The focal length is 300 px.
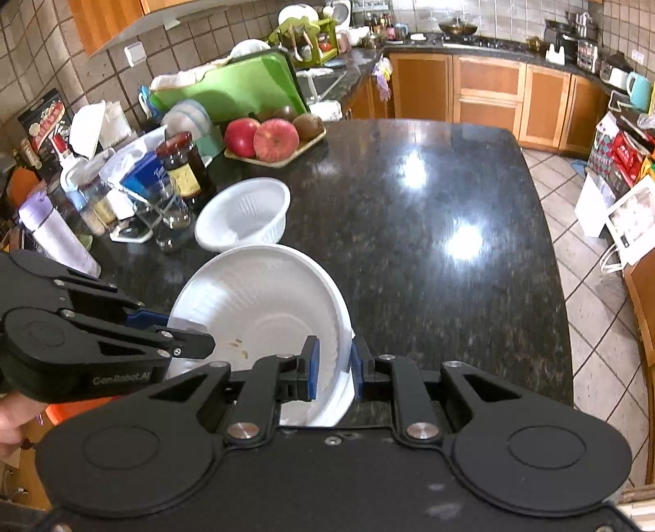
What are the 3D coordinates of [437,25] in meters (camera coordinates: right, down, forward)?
(0.907, -2.158, 1.946)

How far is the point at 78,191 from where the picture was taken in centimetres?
42.1

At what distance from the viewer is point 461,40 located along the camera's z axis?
70.27 inches

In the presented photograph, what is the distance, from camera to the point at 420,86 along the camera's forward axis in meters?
2.030

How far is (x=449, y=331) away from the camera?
270 mm

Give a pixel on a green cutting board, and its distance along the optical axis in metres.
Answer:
(233, 94), 0.599 metres

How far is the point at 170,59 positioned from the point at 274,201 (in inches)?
41.81

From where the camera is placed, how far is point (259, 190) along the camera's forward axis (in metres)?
0.392

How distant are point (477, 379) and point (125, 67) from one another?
1.235 m

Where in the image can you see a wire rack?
[163,221]

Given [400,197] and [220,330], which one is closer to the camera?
[220,330]

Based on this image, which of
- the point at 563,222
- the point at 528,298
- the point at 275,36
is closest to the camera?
the point at 528,298

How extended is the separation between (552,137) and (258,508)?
288.2 cm

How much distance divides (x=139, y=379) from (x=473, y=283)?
301 mm

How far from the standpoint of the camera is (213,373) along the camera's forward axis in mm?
80

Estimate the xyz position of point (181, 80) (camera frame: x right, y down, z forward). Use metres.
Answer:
(-0.359, -0.442, 0.551)

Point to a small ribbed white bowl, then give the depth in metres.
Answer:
(245, 216), 0.408 metres

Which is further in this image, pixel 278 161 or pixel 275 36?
pixel 275 36

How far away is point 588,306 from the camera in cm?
118.2

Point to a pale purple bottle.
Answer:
(53,233)

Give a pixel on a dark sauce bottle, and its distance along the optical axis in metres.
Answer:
(184, 167), 0.416 metres

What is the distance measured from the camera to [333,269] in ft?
1.130
